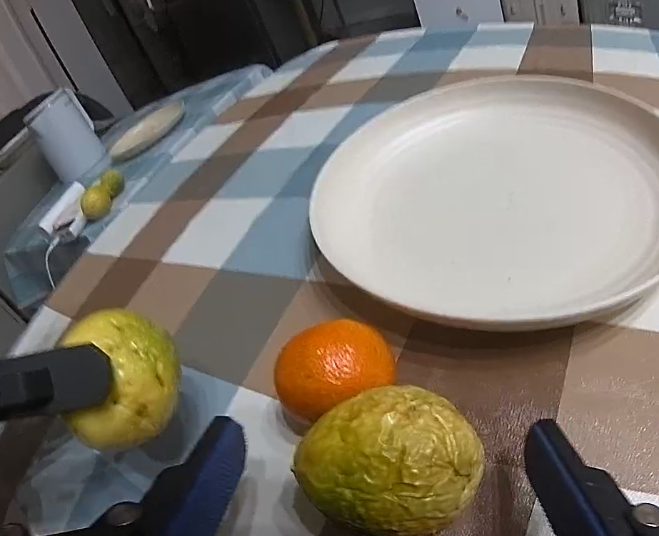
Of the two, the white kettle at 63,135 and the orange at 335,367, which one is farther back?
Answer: The white kettle
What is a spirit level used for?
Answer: A spirit level is used to check whether a surface is perfectly horizontal or vertical.
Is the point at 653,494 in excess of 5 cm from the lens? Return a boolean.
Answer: True
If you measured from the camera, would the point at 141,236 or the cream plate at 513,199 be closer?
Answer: The cream plate at 513,199
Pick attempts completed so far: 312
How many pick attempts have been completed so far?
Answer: 312 pick attempts have been completed so far.
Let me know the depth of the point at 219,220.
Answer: 28.5 cm
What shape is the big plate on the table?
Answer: The big plate is round.
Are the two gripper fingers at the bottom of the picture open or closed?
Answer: The gripper is open, with its two fingers spread well apart.
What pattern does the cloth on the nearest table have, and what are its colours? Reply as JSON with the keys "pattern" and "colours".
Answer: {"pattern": "checked", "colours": ["brown", "blue", "white"]}
